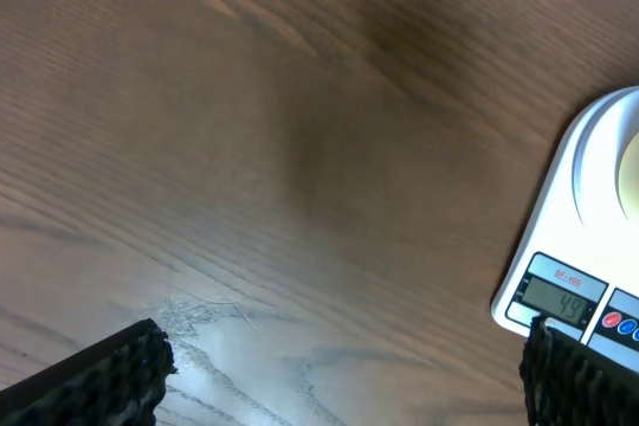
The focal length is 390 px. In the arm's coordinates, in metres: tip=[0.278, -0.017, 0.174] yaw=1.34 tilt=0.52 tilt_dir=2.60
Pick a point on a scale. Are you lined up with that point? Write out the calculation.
Scale: at (600, 276)
Where the gripper would land: (303, 271)
Offset right in the picture ≈ 0.220 m
Offset up in the picture ≈ -0.005 m
Picture right, in the arm's axes = (cos(yaw), sin(yaw)) = (cos(1.34), sin(1.34)) = (0.229, 0.973)
Picture up, in the arm's axes = (-sin(yaw), cos(yaw)) = (-0.973, 0.229)
Move = offset right × picture right + offset up × picture up = 0.220 × (0.229, 0.973) + (-0.005) × (-0.973, 0.229) = (0.055, 0.213) m
New position = tip + move = (0.278, -0.017) + (0.055, 0.213) = (0.333, 0.196) m
Distance to move = √(0.055² + 0.213²) = 0.220 m
Lined up (within 0.02 m)? 0.220 ≥ 0.02, so no
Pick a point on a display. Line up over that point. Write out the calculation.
Display: at (544, 296)
Where the gripper would land: (303, 271)
Offset right in the picture ≈ 0.176 m
Offset up in the picture ≈ -0.019 m
Picture right, in the arm's axes = (cos(yaw), sin(yaw)) = (cos(1.34), sin(1.34)) = (0.229, 0.973)
Picture up, in the arm's axes = (-sin(yaw), cos(yaw)) = (-0.973, 0.229)
Move = offset right × picture right + offset up × picture up = 0.176 × (0.229, 0.973) + (-0.019) × (-0.973, 0.229) = (0.059, 0.167) m
New position = tip + move = (0.278, -0.017) + (0.059, 0.167) = (0.337, 0.150) m
Distance to move = √(0.059² + 0.167²) = 0.177 m
Lined up before moving (within 0.02 m)? 0.177 ≥ 0.02, so no
